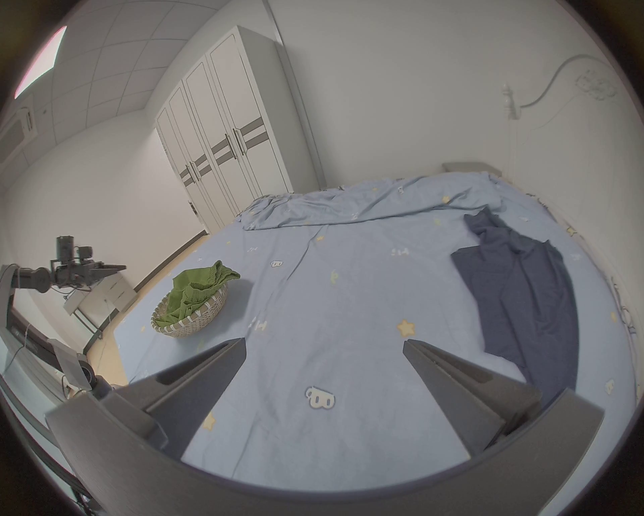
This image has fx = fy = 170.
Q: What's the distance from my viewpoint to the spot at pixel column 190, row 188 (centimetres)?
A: about 177.7 centimetres
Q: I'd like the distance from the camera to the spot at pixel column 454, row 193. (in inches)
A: about 22.3 inches
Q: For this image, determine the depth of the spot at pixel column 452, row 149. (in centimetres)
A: about 109.1 centimetres
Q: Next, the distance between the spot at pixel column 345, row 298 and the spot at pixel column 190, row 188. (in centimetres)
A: about 240.5 centimetres
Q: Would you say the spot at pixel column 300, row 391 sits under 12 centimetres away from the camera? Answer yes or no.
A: no
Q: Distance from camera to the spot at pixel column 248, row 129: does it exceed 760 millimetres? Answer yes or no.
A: yes
